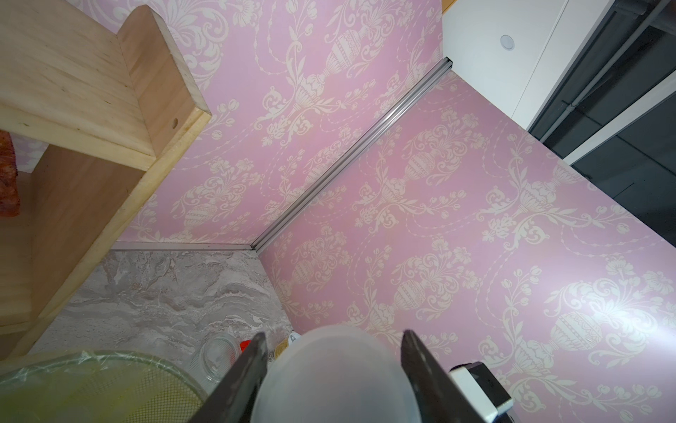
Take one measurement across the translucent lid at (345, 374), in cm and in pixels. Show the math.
True size: about 4.4 cm
Edge pixels: (267, 374), (405, 374)
Apparent size = 405 - 267 = 138 px
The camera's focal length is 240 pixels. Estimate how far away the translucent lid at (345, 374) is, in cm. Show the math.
Distance = focal length * true size / apparent size = 240 * 4.4 / 138 = 7.7 cm
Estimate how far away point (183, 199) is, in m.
0.601
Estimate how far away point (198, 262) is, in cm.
70.0
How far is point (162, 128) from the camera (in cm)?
18.5
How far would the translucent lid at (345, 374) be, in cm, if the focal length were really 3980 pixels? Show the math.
Distance = focal length * true size / apparent size = 3980 * 4.4 / 138 = 126.9 cm
